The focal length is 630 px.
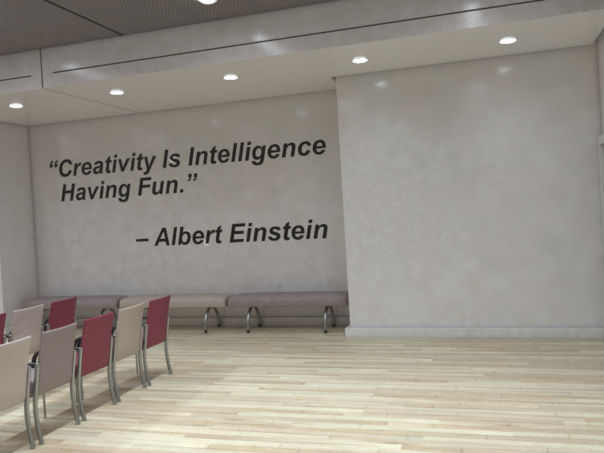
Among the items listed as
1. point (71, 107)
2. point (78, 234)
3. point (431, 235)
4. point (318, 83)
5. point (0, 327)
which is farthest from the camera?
point (78, 234)

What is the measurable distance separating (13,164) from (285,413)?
7408 millimetres

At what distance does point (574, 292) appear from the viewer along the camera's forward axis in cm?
767

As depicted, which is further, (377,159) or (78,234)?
(78,234)

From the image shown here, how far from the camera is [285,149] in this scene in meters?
9.53

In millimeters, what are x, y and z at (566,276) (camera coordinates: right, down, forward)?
(3212, 609, 7693)

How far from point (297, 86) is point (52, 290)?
5637mm

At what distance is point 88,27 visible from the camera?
7.17m

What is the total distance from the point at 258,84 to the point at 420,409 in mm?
5004

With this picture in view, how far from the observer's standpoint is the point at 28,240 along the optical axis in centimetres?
1075

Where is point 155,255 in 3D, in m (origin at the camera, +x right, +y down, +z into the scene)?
(-2.40, 0.47, 10.24)

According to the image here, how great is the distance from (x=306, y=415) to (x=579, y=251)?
425 centimetres

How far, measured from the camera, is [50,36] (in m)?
7.42

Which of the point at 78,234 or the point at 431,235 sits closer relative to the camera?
the point at 431,235

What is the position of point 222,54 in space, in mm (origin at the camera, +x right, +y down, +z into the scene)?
(-925, -1989, 7213)

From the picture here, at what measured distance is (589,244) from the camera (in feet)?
25.0

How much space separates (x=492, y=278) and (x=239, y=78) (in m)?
4.12

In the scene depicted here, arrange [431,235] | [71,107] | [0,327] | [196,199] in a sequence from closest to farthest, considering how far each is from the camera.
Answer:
[0,327]
[431,235]
[71,107]
[196,199]

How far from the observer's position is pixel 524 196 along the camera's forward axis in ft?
25.6

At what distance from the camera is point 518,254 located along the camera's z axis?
7840 millimetres

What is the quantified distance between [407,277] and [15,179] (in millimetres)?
6788

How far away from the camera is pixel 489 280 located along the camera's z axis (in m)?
7.95

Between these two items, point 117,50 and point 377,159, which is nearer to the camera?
point 117,50
